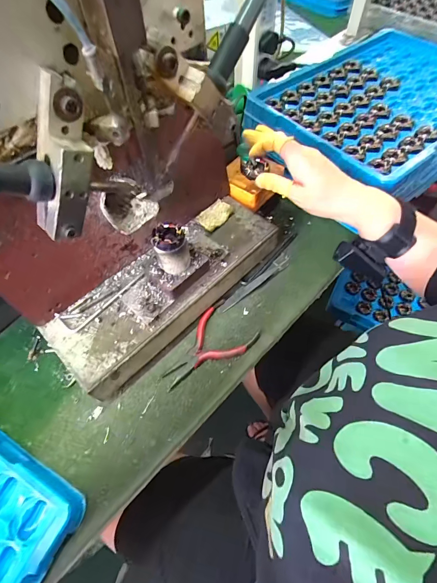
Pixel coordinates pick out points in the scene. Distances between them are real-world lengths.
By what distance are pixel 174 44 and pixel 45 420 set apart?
37.3 cm

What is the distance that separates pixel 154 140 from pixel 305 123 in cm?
32.2

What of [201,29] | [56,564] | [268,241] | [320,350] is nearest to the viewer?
[201,29]

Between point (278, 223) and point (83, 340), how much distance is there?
1.030ft

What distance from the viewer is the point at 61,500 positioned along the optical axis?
277mm

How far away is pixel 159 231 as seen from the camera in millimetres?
303

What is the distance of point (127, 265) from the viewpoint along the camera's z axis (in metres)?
0.38

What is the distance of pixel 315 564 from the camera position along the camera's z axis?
0.592ft

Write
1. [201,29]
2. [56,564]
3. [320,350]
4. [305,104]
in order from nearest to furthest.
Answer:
[201,29] < [56,564] < [305,104] < [320,350]

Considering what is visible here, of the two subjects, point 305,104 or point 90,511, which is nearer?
point 90,511

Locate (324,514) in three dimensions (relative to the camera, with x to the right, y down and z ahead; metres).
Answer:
(0.065, 0.136, 0.186)

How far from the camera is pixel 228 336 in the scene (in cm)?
37.8

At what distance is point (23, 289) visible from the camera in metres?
0.31

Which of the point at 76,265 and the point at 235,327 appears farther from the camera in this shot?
the point at 235,327

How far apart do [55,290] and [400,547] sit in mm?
345

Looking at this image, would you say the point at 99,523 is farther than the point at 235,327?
No

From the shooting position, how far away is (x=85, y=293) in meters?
0.35

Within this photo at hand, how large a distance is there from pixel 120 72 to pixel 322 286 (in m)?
0.33

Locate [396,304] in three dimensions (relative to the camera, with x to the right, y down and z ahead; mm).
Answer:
(403, 29, 688)

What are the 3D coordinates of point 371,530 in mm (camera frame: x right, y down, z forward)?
(84, 131, 167)

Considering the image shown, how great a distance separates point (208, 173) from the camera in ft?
1.32

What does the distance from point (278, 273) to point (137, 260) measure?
18.9cm

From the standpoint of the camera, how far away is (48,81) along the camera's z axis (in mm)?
162
